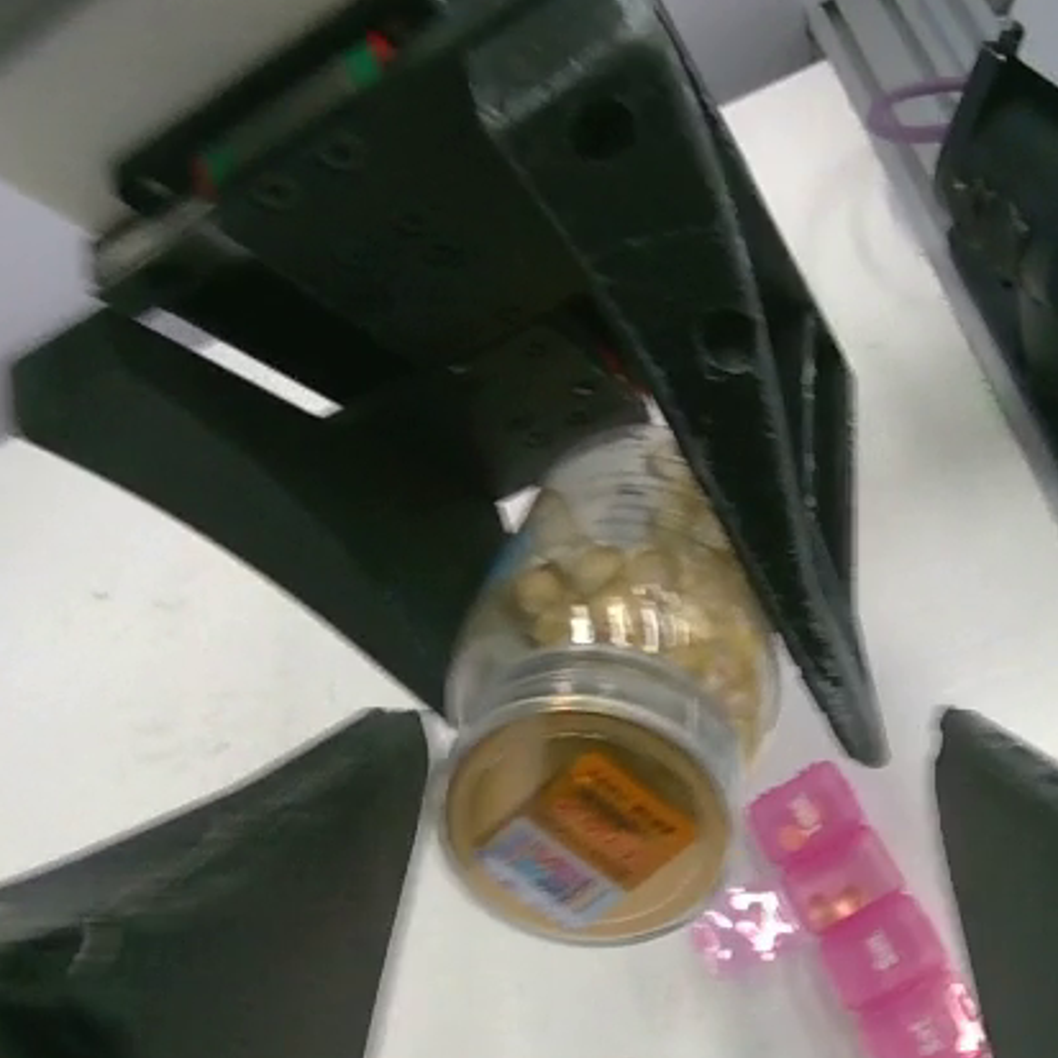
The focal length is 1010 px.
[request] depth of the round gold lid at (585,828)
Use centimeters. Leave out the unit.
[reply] 12.6
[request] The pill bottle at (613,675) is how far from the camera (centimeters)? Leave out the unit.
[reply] 12.4
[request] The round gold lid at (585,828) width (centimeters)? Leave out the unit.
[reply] 3.6
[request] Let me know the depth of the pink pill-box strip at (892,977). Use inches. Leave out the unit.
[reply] 13.4
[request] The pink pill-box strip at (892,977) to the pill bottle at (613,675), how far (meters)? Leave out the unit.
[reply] 0.258
